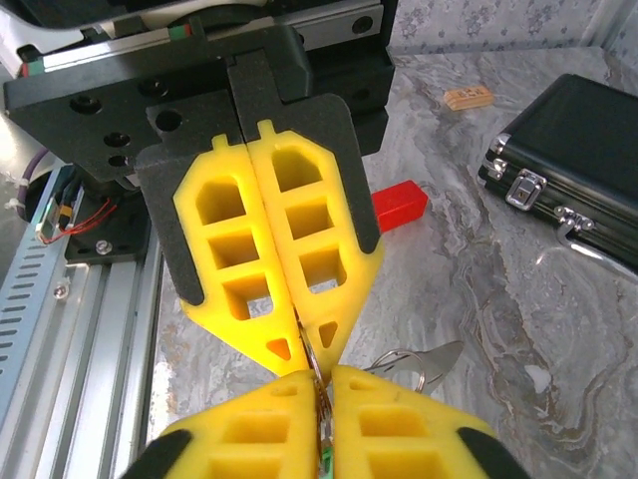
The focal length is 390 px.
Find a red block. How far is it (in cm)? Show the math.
Pixel: (400, 204)
Edges: (393, 185), (407, 223)
Size in the image = √((407 − 393)² + (223 − 185)²) = 40 px
Real size ≈ 4.0 cm
Depth = focal length × real size ÷ size in the image = 390 × 4.0 ÷ 40 = 39.0 cm
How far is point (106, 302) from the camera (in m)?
0.330
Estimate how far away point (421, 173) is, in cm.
44.5
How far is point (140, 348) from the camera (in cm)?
30.5
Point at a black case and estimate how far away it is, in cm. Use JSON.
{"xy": [561, 164], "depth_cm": 35.8}
